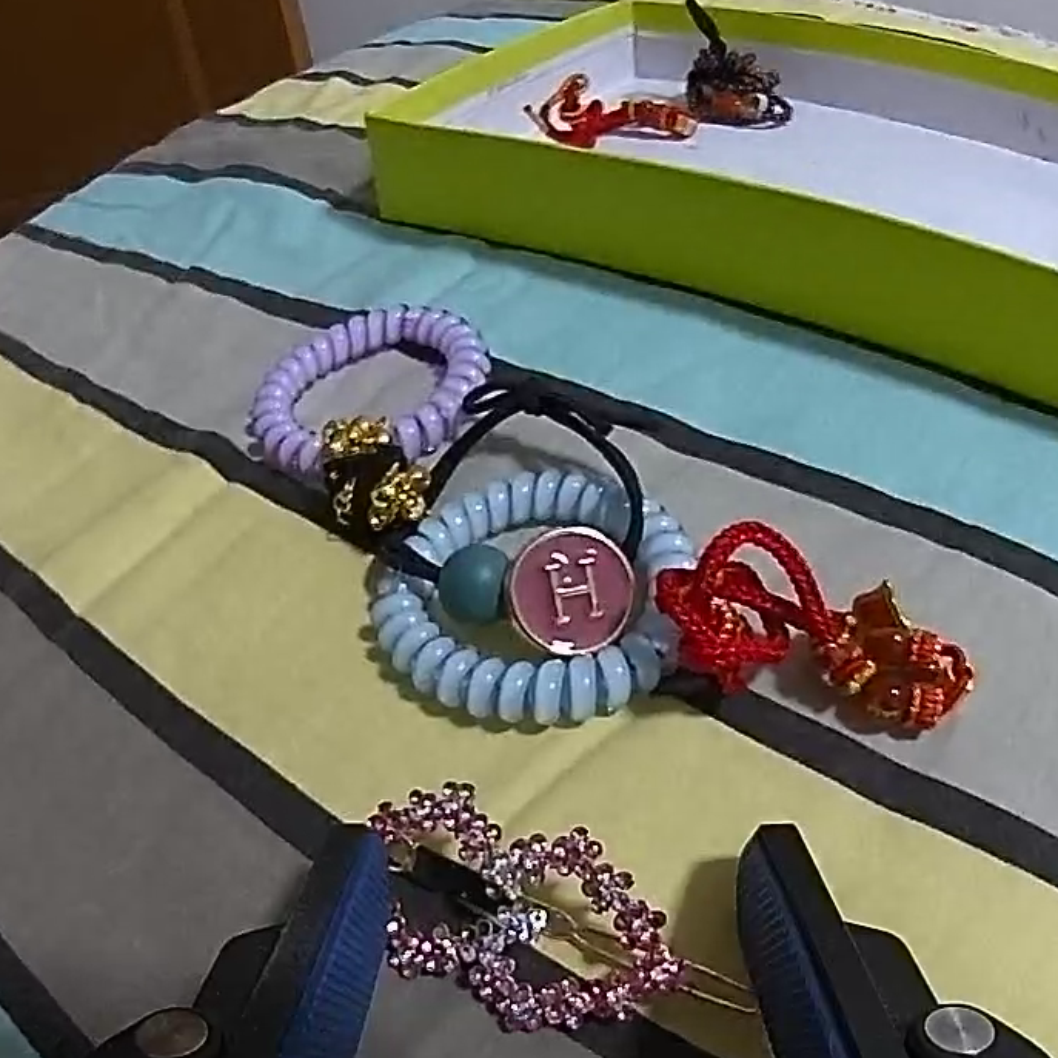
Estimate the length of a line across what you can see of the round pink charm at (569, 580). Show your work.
Real size ≈ 2.0 cm
Edges: (562, 526), (580, 653)
Size in pixels = √((580 - 562)² + (653 - 526)²) = 128 px
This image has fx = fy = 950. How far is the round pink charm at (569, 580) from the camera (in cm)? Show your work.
Depth = focal length · real size / size in pixels = 950 · 2.0 / 128 = 14.8 cm
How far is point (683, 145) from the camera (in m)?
0.28
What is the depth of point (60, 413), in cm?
22.0
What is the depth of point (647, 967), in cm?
11.5
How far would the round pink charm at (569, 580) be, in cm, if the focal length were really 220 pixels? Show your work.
Depth = focal length · real size / size in pixels = 220 · 2.0 / 128 = 3.4 cm
